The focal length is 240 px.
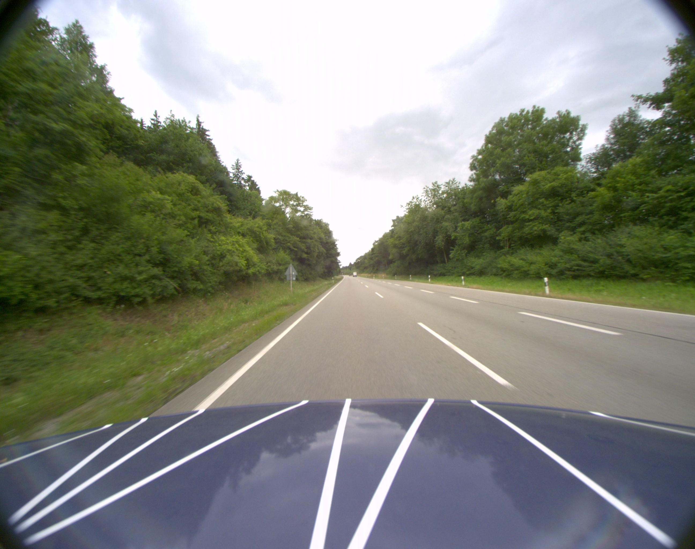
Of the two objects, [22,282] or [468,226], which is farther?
[468,226]

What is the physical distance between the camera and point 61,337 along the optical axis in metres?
5.48

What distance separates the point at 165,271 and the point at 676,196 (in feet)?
84.1

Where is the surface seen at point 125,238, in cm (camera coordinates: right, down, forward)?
(-675, -118, 739)

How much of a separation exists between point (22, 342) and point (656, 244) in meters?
23.2

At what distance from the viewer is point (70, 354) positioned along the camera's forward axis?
5.04m

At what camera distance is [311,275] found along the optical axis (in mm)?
38822

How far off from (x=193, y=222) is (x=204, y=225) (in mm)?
2202

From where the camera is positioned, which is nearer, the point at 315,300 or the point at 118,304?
the point at 118,304

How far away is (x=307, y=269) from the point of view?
1487 inches

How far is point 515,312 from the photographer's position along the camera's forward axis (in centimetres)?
906

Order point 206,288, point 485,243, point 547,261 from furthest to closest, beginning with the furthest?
point 485,243 → point 547,261 → point 206,288

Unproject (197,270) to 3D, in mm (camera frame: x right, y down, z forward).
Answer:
(-6741, -311, 10878)

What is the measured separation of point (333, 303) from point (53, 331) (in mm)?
10196

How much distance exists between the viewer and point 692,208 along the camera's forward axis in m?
12.8

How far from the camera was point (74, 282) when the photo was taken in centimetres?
629

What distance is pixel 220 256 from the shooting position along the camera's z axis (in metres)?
13.2

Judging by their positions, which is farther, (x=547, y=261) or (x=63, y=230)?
(x=547, y=261)

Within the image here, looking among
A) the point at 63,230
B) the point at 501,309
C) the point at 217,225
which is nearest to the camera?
the point at 63,230

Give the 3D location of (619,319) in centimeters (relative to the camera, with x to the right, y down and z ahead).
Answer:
(835, 129, 753)

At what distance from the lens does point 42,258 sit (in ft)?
18.1

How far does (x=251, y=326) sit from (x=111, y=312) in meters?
3.85

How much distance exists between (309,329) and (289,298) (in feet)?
27.5
